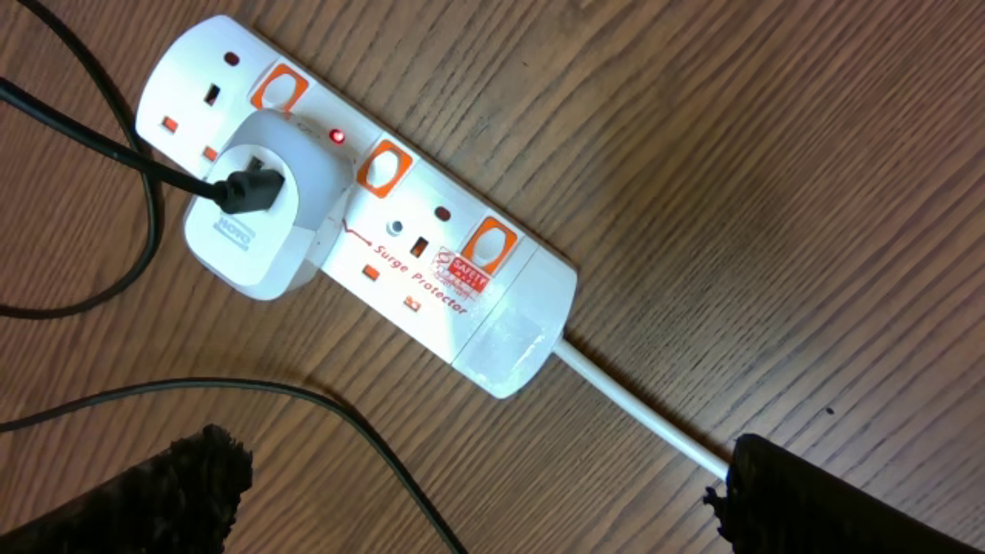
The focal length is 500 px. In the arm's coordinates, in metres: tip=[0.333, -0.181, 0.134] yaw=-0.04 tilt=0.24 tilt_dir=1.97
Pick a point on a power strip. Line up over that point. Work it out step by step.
Power strip: at (433, 256)
Going straight down, the gripper lands at: (519, 301)
Gap right in the image ≈ -0.036 m
Gap up in the image ≈ 0.018 m
Image right, in the arm's axes = (cos(yaw), sin(yaw)) = (cos(-0.04), sin(-0.04)) = (0.999, -0.040)
Image up, in the arm's axes = (-sin(yaw), cos(yaw)) = (0.040, 0.999)
Move = gap right · image right + gap up · image up = -0.036 · (0.999, -0.040) + 0.018 · (0.040, 0.999) = (-0.035, 0.019) m
Target = tip + move = (0.333, -0.181) + (-0.035, 0.019) = (0.298, -0.162) m
Length of the move = √((-0.035)² + 0.019²) = 0.040 m
Lined up to begin with (within 0.02 m)? 0.040 ≥ 0.02, so no
